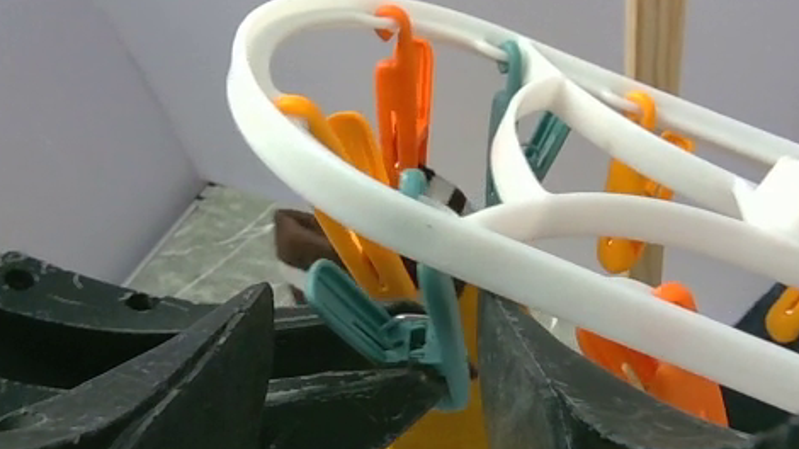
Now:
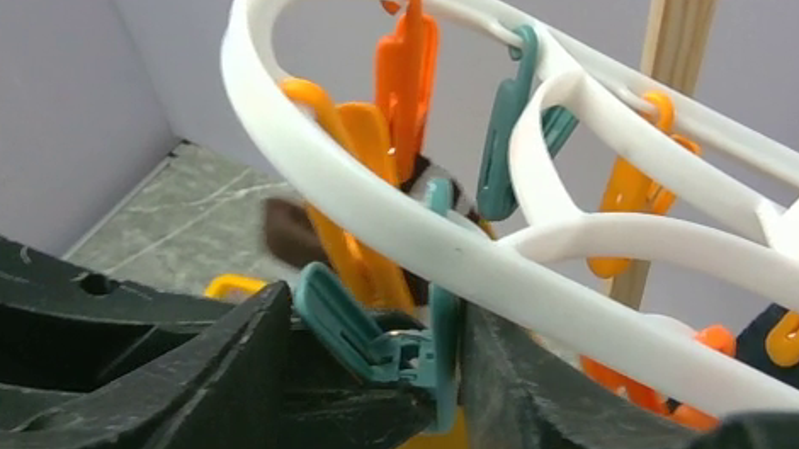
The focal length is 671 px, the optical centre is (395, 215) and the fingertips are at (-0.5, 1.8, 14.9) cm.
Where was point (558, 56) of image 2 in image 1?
[540, 65]
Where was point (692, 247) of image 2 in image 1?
[668, 224]
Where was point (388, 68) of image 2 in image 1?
[386, 90]
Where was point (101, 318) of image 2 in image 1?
[145, 330]
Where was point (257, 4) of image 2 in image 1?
[256, 38]
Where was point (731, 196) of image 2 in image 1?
[708, 178]
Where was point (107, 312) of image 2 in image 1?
[151, 324]
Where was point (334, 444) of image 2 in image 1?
[355, 424]
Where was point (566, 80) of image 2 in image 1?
[547, 85]
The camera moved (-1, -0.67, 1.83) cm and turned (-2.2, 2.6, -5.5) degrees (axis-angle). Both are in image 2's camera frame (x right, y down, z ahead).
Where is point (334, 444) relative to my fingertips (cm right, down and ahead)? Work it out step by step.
In image 1: (355, 424)
Lens distortion: small
Without the rotation = (355, 424) rotated by (2.2, -2.6, 5.5) degrees = (306, 391)
Disparity in y = 391 - 444 = -53 px
Pixels from centre = 391 - 215 = 176 px
Depth = (focal length * move down - pixels from centre * move ahead) / disparity = (671 * (-0.67) - 176 * 1.83) / (-53) = (-449.57 - 322.08) / (-53) = -771.65 / (-53) = 14.6 cm
Right of the camera = (x - centre x) * depth / focal length = (334 - 395) * 14.6 / 671 = -1.3 cm
Down from the camera = (y - centre y) * depth / focal length = (444 - 215) * 14.6 / 671 = 5.0 cm
From the fingertips = (right, down, depth) - fingertips = (-1.3, 5.0, 14.6) - (-0.5, 1.8, 14.9) = (-0.8, 3.2, -0.3) cm
Between the fingers? maybe
